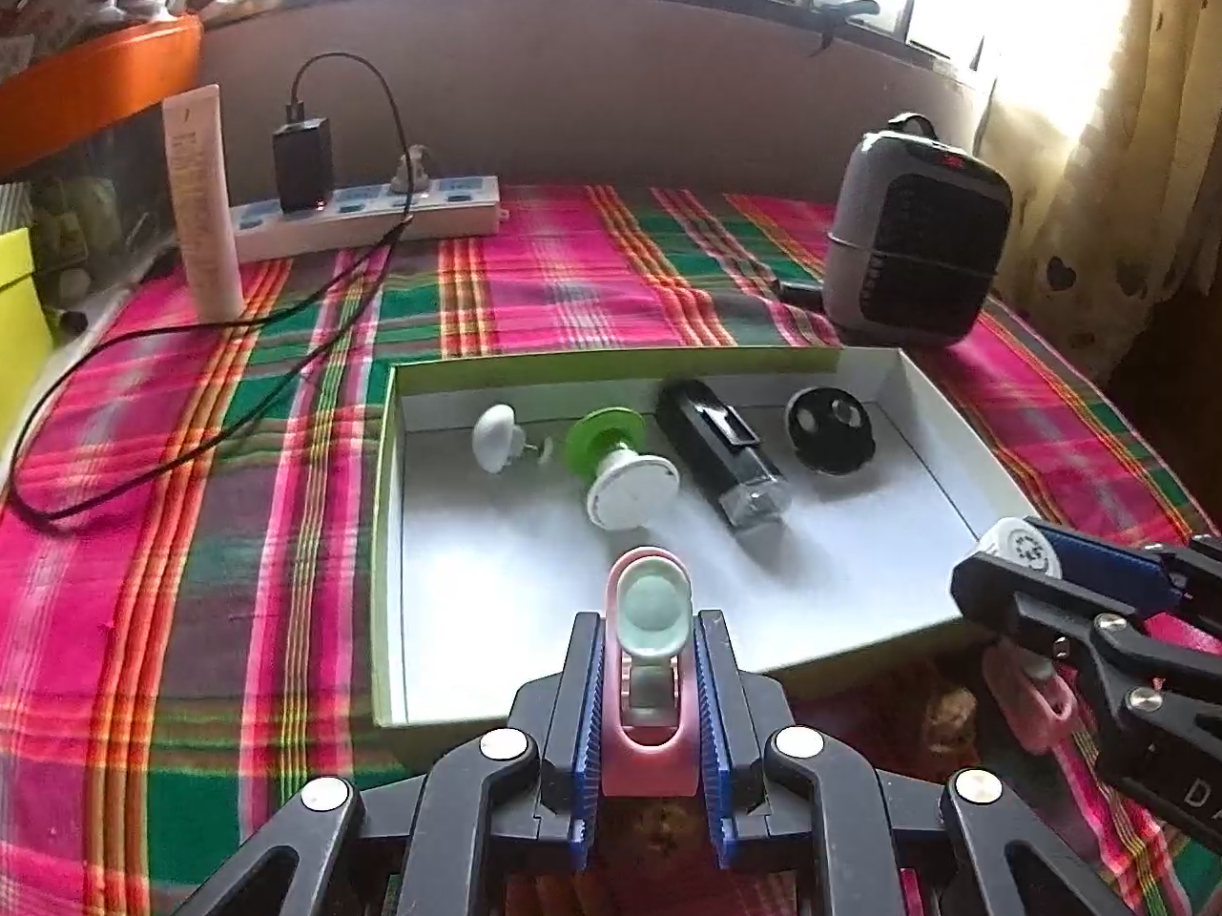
measured distance the black clip seen at (724, 452) to the pink holder seen at (648, 662) = 0.129 m.
measured distance the green spool seen at (614, 452) to the plaid-covered table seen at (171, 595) = 0.178 m.
the pink holder depth estimate = 0.105 m.
width of the black clip in scene = 0.029 m.
greater camera distance (the black clip, the shallow white box) = The shallow white box.
depth at the green spool = 0.203 m.
